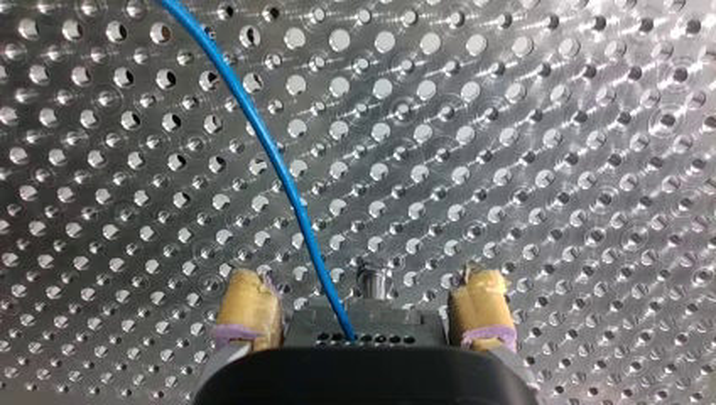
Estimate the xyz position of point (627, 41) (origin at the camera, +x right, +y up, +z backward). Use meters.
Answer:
(0.115, 0.075, -0.219)

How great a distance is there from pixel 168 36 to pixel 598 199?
8.52 inches

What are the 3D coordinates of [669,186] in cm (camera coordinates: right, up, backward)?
(14.9, 1.5, -24.7)

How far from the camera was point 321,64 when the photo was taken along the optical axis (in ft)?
0.753

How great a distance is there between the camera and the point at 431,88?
0.232 meters

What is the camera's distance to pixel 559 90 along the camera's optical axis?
0.230 metres

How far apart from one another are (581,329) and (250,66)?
222 millimetres

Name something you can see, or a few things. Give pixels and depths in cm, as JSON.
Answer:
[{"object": "metal stud", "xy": [374, 280], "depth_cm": 26.6}]

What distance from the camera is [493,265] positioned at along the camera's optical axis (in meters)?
0.268

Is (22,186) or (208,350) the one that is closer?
(22,186)

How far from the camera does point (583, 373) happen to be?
0.295 m

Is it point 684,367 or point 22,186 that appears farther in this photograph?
point 684,367

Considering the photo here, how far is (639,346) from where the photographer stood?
285mm

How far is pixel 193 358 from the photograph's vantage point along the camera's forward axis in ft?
0.991

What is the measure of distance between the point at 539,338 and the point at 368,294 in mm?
101

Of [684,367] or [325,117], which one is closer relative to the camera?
[325,117]

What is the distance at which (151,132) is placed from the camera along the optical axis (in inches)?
9.69

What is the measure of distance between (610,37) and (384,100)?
0.328 feet
